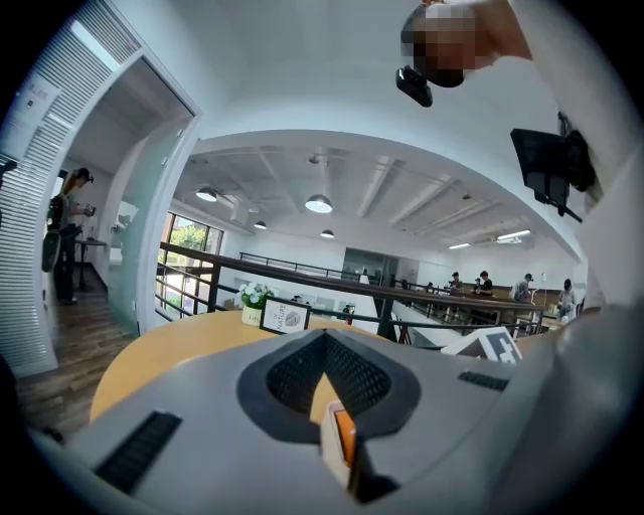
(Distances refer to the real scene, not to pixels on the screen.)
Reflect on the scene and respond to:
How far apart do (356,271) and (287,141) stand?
5.21 m

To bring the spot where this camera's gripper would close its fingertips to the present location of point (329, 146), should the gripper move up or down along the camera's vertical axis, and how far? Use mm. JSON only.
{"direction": "up", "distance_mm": 956}

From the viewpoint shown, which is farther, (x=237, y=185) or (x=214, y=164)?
(x=237, y=185)

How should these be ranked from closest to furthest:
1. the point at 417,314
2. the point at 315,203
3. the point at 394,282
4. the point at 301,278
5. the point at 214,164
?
the point at 301,278
the point at 315,203
the point at 214,164
the point at 417,314
the point at 394,282

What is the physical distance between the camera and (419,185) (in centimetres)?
306.1

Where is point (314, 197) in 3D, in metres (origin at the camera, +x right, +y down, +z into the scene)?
(-0.113, -0.975, 2.418)

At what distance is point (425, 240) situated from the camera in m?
5.28

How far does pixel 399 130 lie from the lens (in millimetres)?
908

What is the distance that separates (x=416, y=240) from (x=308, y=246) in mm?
4236

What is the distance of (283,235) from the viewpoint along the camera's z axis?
5.94 metres

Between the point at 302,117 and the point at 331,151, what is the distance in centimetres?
168.4

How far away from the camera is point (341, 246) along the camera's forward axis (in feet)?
19.14

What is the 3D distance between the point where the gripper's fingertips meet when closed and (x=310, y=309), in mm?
471

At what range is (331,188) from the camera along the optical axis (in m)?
4.00

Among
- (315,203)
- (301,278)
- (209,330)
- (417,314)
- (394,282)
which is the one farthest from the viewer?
(394,282)

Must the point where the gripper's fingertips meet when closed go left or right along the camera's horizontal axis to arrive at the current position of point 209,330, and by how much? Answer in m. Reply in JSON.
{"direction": "left", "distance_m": 0.400}

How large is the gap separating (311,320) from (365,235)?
202.67 inches

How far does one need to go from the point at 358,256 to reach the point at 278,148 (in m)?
4.51

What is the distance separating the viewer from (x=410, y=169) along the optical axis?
2.43 meters

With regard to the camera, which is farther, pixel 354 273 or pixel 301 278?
pixel 354 273

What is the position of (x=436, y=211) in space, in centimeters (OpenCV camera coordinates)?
(329.9, -128.1, 365.1)

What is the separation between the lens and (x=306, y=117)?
3.215ft

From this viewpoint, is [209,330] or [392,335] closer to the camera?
[209,330]

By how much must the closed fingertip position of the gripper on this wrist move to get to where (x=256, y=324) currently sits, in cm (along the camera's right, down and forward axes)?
(-27.4, 22.6, 45.1)

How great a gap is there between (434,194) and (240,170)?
15.680 feet

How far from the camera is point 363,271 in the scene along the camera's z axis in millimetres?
5744

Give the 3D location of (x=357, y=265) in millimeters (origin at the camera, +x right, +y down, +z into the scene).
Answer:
(1416, 343, 5773)
